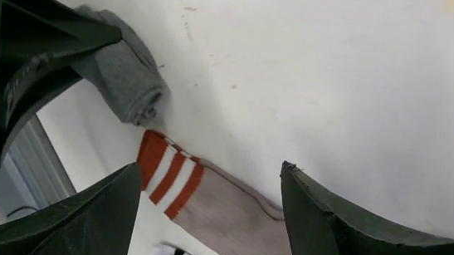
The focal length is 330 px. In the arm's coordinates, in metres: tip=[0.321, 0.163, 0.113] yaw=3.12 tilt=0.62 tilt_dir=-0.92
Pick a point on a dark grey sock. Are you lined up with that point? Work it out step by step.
Dark grey sock: pixel (123, 70)
Where the gripper would land, going straight down: (271, 106)
Error right in the image ≈ -0.101 m
Error up in the image ≈ 0.024 m
Image right, in the arm's axes = (cos(yaw), sin(yaw)) = (cos(3.12), sin(3.12)) = (-1.000, 0.022)
Image up, in the arm's axes = (-sin(yaw), cos(yaw)) = (-0.022, -1.000)
Move = error right × image right + error up × image up = -0.101 × (-1.000, 0.022) + 0.024 × (-0.022, -1.000) = (0.100, -0.026) m
Target = tip + move = (0.321, 0.163) + (0.100, -0.026) = (0.421, 0.137) m
Length of the move = √(0.100² + (-0.026)²) = 0.103 m
Lined up (within 0.02 m)? 0.103 ≥ 0.02, so no
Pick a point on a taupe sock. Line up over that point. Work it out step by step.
Taupe sock: pixel (209, 203)
Where the gripper would land, going straight down: (271, 106)
Error right in the image ≈ -0.048 m
Error up in the image ≈ -0.094 m
Image right, in the arm's axes = (cos(yaw), sin(yaw)) = (cos(3.12), sin(3.12)) = (-1.000, 0.022)
Image up, in the arm's axes = (-sin(yaw), cos(yaw)) = (-0.022, -1.000)
Move = error right × image right + error up × image up = -0.048 × (-1.000, 0.022) + (-0.094) × (-0.022, -1.000) = (0.050, 0.093) m
Target = tip + move = (0.321, 0.163) + (0.050, 0.093) = (0.371, 0.256) m
Length of the move = √(0.050² + 0.093²) = 0.106 m
Already lined up (within 0.02 m)? 0.106 ≥ 0.02, so no
